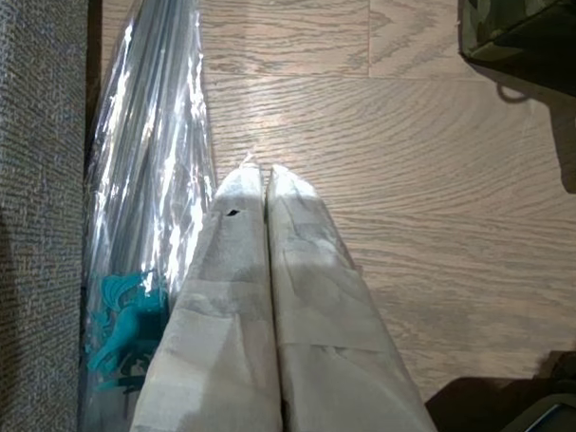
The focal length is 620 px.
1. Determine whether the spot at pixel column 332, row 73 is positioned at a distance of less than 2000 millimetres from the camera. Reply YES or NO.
YES.
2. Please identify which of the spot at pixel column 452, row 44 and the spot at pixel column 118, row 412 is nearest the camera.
spot at pixel column 118, row 412
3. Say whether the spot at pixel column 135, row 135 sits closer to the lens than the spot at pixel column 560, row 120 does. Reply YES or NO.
YES.
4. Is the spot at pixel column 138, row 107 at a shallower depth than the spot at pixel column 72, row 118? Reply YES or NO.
NO.
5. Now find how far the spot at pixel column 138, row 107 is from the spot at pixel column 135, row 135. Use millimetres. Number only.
29
